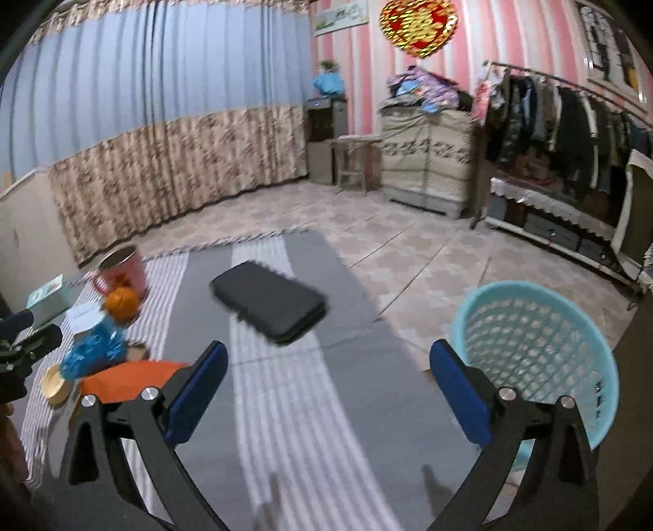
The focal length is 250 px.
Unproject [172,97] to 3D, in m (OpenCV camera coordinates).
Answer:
(-1.410, -1.552, 1.556)

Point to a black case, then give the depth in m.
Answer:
[269, 302], 0.278 m

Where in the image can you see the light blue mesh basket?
[543, 351]

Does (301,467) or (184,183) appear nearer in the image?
(301,467)

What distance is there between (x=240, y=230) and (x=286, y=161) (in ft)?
4.647

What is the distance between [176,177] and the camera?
1.943 m

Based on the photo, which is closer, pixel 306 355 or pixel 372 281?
pixel 306 355

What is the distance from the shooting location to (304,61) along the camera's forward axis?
2.295 metres

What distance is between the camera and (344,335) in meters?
0.255

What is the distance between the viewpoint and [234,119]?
2.125m

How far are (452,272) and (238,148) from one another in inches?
91.54

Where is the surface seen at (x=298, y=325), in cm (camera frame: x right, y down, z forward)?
(-2.9, 6.0, 25.5)

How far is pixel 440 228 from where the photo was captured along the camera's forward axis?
5.510 feet

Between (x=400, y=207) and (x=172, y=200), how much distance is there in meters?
2.099

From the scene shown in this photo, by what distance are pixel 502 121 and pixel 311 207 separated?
5.612ft

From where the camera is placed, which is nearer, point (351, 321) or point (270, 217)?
point (351, 321)

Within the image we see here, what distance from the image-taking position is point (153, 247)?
5.232ft

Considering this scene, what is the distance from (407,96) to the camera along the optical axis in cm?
157.8

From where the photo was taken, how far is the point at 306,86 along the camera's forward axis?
2484mm
